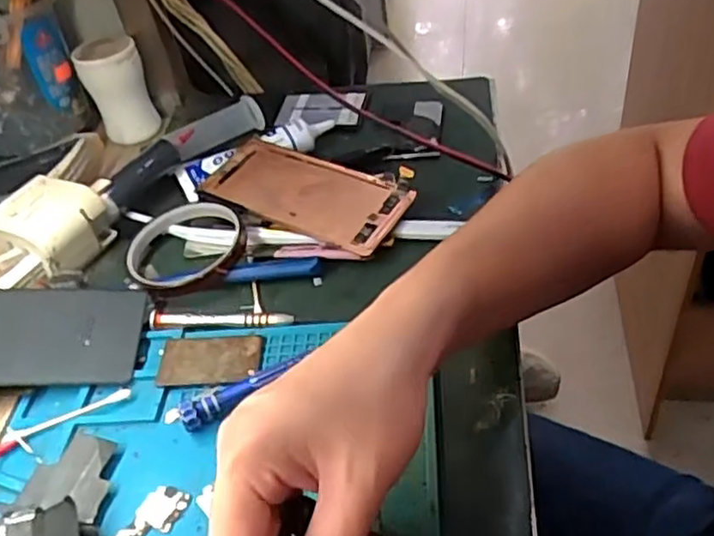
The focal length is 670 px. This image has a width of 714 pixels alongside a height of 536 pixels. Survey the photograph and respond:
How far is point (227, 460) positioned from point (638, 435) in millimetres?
1110

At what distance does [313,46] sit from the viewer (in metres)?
0.870

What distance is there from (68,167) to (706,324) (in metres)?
0.959

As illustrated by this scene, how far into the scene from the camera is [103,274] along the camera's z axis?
1.637 ft

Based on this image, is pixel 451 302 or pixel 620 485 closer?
pixel 451 302

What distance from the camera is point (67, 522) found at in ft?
1.073

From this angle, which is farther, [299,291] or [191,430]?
[299,291]

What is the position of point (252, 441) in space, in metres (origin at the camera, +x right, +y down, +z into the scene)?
(-0.037, 0.062, 0.242)

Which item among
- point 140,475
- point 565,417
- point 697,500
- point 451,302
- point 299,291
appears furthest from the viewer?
point 565,417

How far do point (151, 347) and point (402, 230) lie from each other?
7.21 inches

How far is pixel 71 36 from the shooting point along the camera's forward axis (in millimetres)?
607

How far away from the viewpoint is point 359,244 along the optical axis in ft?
1.502

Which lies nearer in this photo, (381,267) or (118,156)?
(381,267)

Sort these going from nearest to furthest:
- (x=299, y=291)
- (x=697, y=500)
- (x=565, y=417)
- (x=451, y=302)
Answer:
1. (x=451, y=302)
2. (x=299, y=291)
3. (x=697, y=500)
4. (x=565, y=417)

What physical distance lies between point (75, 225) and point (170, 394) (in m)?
0.152

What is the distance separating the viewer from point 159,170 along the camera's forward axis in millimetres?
546

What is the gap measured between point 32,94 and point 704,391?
3.579 ft

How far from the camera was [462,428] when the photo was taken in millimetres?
352

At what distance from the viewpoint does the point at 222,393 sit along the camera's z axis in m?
0.381

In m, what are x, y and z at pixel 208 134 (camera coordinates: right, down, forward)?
(-0.126, -0.114, 0.589)

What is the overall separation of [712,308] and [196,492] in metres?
0.957

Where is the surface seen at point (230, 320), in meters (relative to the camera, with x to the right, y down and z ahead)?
(-0.081, 0.034, 0.433)

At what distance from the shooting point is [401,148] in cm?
54.5
